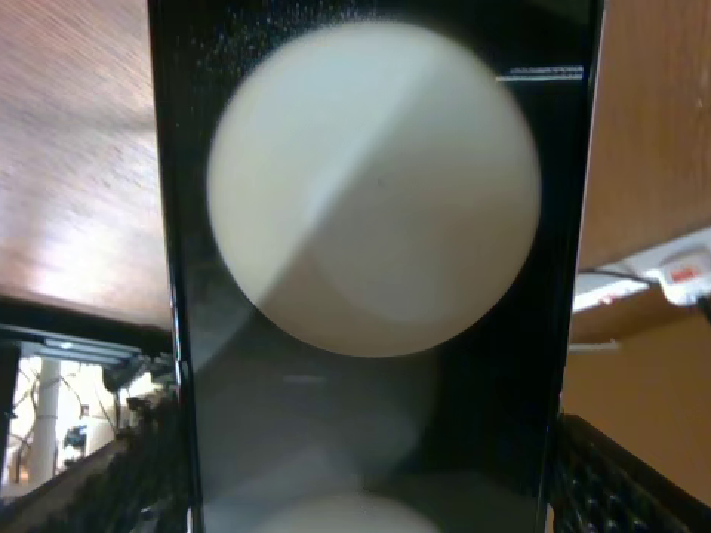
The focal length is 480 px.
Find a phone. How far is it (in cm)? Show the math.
Pixel: (402, 437)
Endpoints: (169, 266), (575, 266)
Apparent size = 575 − 169 = 406 px
True size ≈ 7.0 cm
Depth = focal length × true size ÷ apparent size = 480 × 7.0 ÷ 406 = 8.3 cm
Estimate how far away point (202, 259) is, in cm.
8.3
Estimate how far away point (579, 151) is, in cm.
7.8
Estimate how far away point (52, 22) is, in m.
0.189
